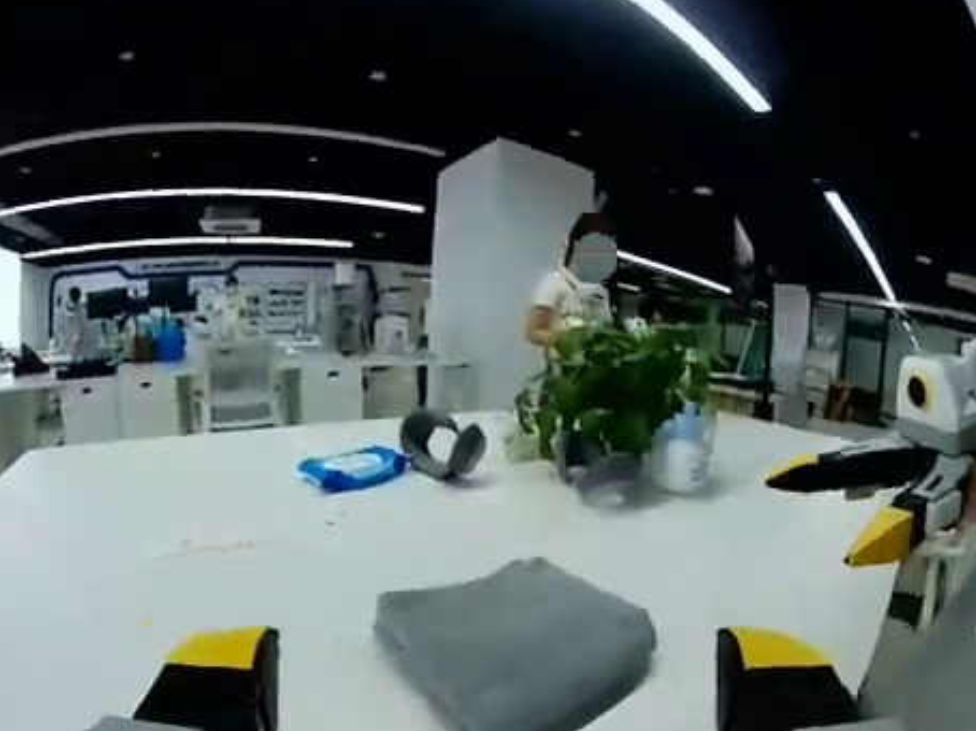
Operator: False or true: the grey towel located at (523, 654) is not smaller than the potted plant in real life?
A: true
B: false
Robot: B
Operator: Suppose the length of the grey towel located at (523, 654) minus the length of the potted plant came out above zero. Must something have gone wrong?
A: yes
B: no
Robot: A
